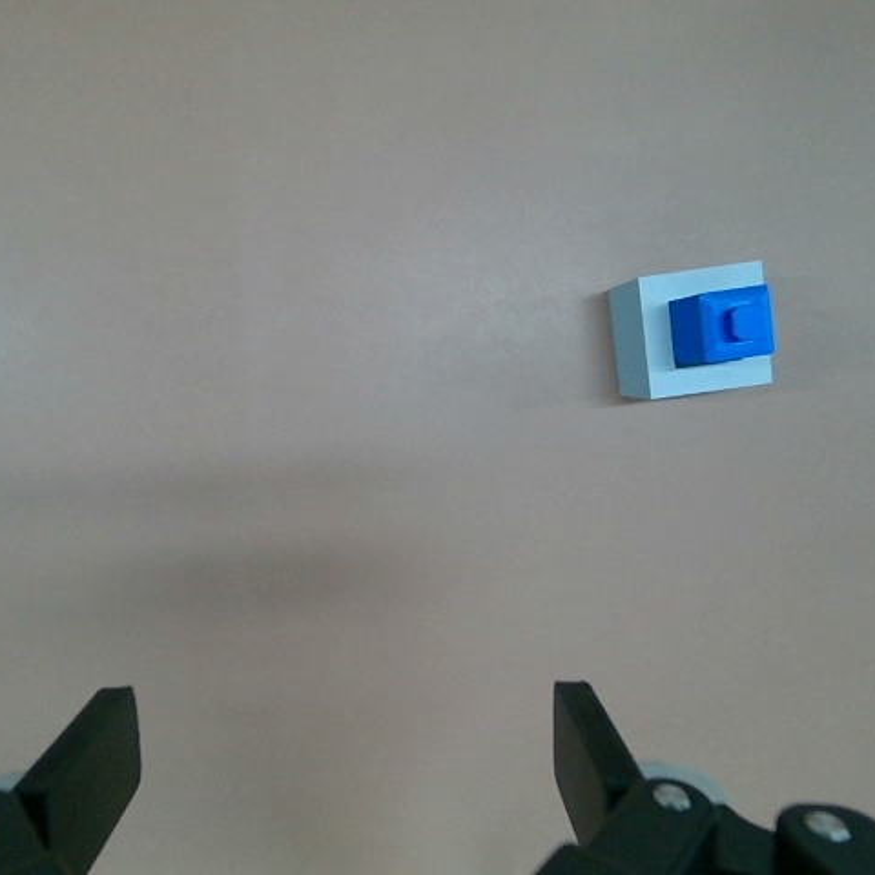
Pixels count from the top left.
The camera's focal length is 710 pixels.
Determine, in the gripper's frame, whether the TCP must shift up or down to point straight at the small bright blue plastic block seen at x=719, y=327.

up

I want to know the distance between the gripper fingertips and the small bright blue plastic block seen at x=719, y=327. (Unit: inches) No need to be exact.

about 16 inches

